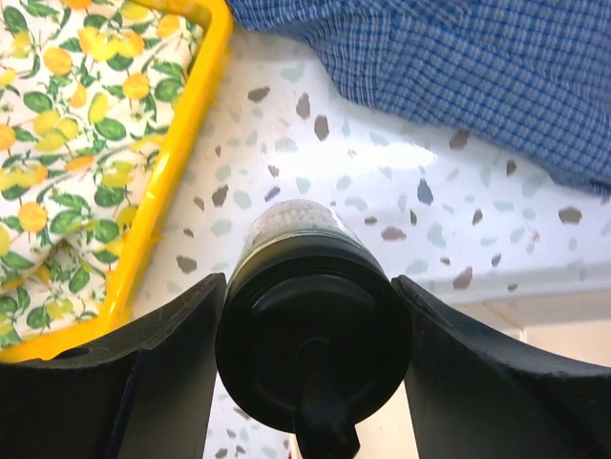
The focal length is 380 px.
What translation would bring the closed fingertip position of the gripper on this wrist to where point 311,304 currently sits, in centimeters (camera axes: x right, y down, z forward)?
(0.1, 0.2, -4.3)

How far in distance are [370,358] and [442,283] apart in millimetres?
233

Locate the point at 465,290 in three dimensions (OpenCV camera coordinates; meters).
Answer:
(0.132, 0.047, 0.324)

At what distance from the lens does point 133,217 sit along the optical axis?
0.286m

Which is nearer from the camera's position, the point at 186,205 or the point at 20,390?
the point at 20,390

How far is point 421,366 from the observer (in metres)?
0.104

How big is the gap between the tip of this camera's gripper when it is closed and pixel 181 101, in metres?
0.182

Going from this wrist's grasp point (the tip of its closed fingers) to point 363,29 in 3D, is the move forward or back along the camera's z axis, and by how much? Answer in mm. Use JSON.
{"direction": "forward", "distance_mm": 87}

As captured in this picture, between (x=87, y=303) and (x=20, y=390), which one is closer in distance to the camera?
(x=20, y=390)

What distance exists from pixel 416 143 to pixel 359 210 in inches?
2.89

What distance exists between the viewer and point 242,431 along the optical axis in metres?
0.350

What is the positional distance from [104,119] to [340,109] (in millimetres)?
188

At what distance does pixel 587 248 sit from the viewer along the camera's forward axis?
0.315 m

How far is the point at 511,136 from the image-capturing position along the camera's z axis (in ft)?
0.821

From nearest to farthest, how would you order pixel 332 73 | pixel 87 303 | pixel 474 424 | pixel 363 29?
pixel 474 424 < pixel 363 29 < pixel 332 73 < pixel 87 303

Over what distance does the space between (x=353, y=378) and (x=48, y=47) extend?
352 millimetres

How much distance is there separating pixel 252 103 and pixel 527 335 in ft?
0.900

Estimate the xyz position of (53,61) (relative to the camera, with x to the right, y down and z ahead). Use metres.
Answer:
(-0.211, -0.141, 0.301)

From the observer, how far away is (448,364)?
8.4 cm

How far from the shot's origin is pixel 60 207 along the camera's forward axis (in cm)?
26.8

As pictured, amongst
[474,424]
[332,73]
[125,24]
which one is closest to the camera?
[474,424]

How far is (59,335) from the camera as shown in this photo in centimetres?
34.5

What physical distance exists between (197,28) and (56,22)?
0.113 metres

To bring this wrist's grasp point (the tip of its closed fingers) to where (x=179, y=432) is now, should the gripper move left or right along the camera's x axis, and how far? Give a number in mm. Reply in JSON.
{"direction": "left", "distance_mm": 31}

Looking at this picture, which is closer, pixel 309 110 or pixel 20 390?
pixel 20 390

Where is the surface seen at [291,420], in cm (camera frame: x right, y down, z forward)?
(-0.7, 5.7, 11.6)

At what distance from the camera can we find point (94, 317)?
1.111ft
